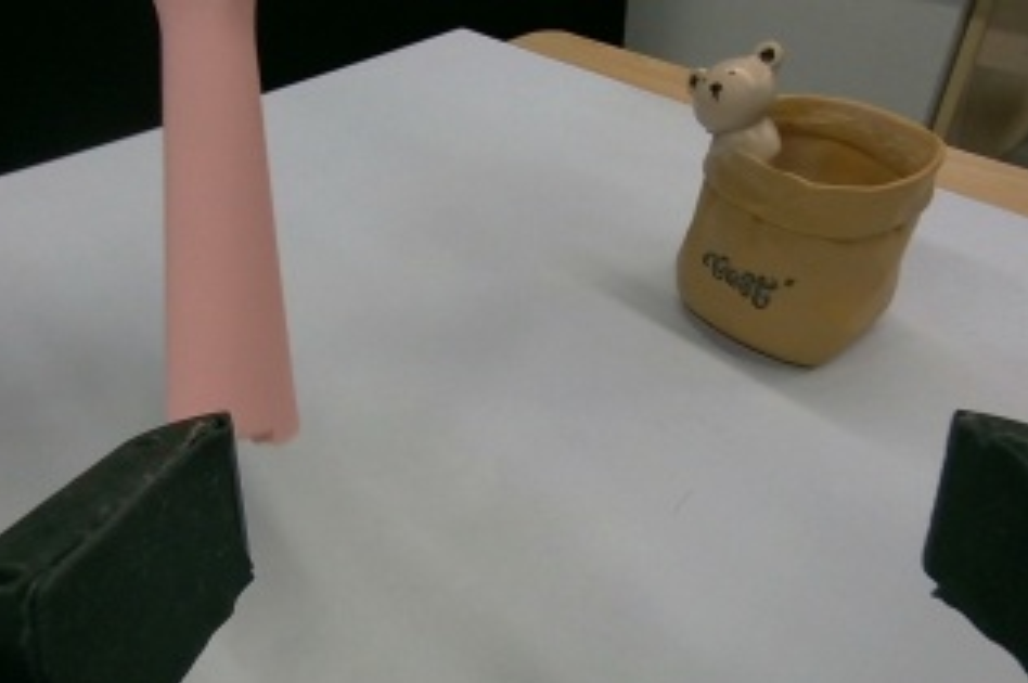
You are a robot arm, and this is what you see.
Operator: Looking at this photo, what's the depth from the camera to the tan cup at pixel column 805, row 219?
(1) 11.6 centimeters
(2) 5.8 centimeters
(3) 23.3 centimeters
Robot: 3
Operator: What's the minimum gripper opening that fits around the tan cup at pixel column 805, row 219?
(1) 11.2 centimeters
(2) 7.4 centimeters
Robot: 2
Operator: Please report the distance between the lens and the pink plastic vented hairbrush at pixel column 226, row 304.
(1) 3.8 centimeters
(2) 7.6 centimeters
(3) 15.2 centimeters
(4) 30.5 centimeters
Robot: 3
